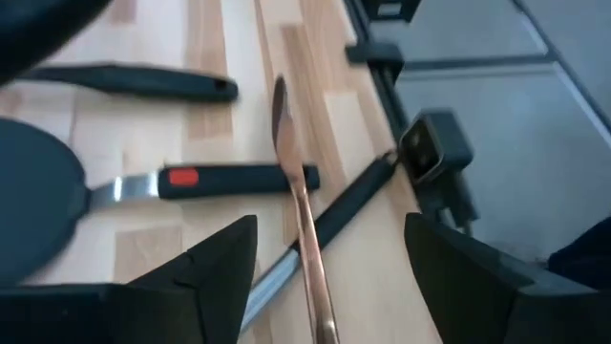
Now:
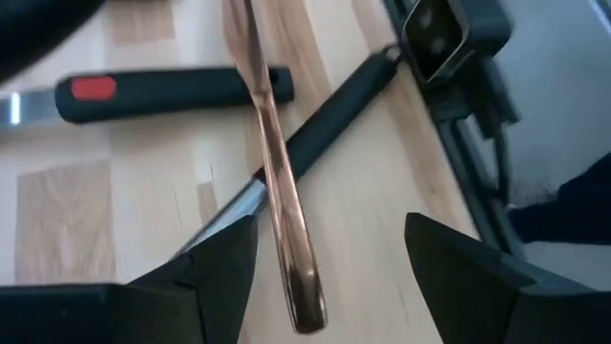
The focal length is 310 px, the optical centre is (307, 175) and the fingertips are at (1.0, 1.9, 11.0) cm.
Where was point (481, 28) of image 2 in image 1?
[451, 154]
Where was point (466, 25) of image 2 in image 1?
[441, 151]
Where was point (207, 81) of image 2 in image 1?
[259, 176]
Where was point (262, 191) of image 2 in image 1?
[296, 257]
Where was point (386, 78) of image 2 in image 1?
[386, 176]
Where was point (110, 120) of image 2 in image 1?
[190, 200]
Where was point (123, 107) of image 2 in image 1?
[200, 190]
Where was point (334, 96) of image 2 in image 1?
[349, 188]
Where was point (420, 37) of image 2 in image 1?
[412, 150]
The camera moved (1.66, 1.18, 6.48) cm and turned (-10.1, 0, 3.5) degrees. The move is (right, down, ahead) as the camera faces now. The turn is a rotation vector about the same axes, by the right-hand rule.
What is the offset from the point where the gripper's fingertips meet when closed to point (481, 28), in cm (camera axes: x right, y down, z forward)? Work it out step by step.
Same point in image 1: (451, 154)
Lens distortion: small
With the camera's turn undone = (451, 154) rotated by (10.1, 0, -3.5) degrees = (452, 89)
Shift in y = 89 - 28 = 61 px
Pixels from centre = 89 - 175 = -86 px
Depth = (focal length * move down - pixels from centre * move ahead) / shift = (310 * 1.18 - (-86) * 6.48) / 61 = (365.8 - (-557.28)) / 61 = 923.08 / 61 = 15.1 cm
Right of the camera ~ 8.6 cm
Down from the camera ~ -7.3 cm
Offset = (right, down, depth) - fingertips = (8.6, -7.3, 15.1) - (1.0, 1.9, 11.0) = (7.6, -9.2, 4.1) cm
Between the fingers? no
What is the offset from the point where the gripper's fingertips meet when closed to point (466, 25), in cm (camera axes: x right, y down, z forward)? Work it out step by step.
Same point in image 1: (441, 151)
Lens distortion: small
With the camera's turn undone = (441, 151) rotated by (10.1, 0, -3.5) degrees = (442, 86)
Shift in y = 86 - 25 = 61 px
Pixels from centre = 86 - 175 = -89 px
Depth = (focal length * move down - pixels from centre * move ahead) / shift = (310 * 1.18 - (-89) * 6.48) / 61 = (365.8 - (-576.72)) / 61 = 942.52 / 61 = 15.5 cm
Right of the camera ~ 8.1 cm
Down from the camera ~ -7.6 cm
Offset = (right, down, depth) - fingertips = (8.1, -7.6, 15.5) - (1.0, 1.9, 11.0) = (7.1, -9.5, 4.5) cm
Between the fingers? no
